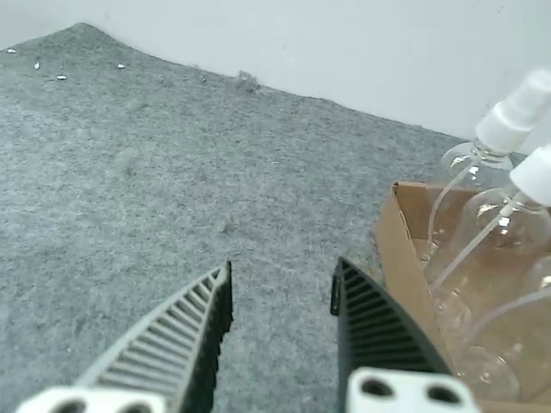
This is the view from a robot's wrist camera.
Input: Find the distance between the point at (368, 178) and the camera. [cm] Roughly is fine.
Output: It's roughly 36 cm from the lens.
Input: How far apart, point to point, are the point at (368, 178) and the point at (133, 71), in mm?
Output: 311 mm or so.
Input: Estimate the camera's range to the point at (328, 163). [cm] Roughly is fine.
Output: 38 cm from the camera.
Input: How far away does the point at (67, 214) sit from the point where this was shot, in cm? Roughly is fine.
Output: The camera is 29 cm from the point at (67, 214).
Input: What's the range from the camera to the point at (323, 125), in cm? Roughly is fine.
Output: I'd estimate 43 cm.
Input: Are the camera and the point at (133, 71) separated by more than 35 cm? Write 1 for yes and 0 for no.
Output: 1
